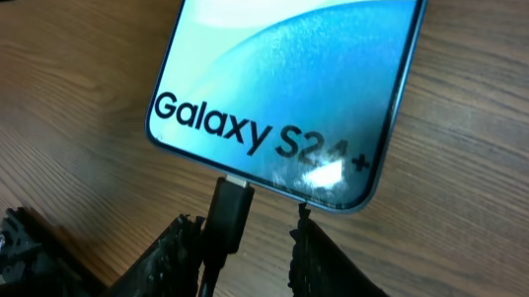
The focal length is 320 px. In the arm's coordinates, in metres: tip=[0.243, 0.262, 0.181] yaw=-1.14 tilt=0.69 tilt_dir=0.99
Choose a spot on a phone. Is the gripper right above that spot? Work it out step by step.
Phone: pixel (284, 71)
Where the gripper would land: (251, 235)
Gap right in the picture ≈ 0.013 m
Gap up in the picture ≈ 0.047 m
Picture right, in the arm's axes = (cos(yaw), sin(yaw)) = (cos(-1.14), sin(-1.14)) = (0.418, -0.909)
Picture up, in the arm's axes = (-sin(yaw), cos(yaw)) = (0.909, 0.418)
Move = gap right * picture right + gap up * picture up = 0.013 * (0.418, -0.909) + 0.047 * (0.909, 0.418) = (0.048, 0.008) m
Goal = tip + move = (0.243, 0.262) + (0.048, 0.008) = (0.291, 0.270) m
Distance to move = sqrt(0.048^2 + 0.008^2) = 0.049 m
Lined up (within 0.02 m)? 0.049 >= 0.02, so no
